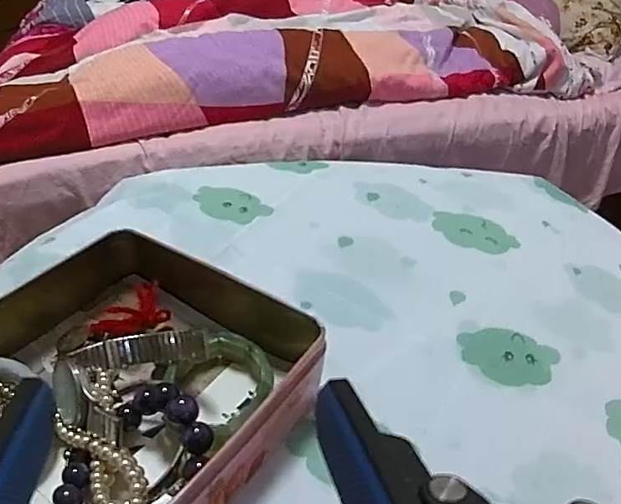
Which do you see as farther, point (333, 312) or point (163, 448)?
point (333, 312)

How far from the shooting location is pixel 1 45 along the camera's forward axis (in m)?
2.644

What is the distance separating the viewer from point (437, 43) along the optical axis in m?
1.144

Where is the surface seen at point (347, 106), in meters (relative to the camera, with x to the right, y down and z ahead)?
(0.082, -0.286, 0.998)

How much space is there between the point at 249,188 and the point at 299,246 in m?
0.084

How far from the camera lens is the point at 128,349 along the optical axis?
0.817 ft

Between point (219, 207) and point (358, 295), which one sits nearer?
point (358, 295)

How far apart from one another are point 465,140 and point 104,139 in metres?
0.718

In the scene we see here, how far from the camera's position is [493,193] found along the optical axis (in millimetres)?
429

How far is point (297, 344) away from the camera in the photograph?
10.29 inches

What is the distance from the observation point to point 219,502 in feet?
0.647

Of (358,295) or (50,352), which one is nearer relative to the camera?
(50,352)

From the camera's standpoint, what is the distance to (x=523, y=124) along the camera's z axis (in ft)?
3.577

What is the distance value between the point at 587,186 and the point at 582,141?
0.139 metres

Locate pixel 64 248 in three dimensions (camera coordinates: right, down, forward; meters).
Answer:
(-0.178, -0.003, 0.344)

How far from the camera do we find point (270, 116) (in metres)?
0.933

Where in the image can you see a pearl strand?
(115,474)

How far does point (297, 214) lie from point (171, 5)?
943 millimetres
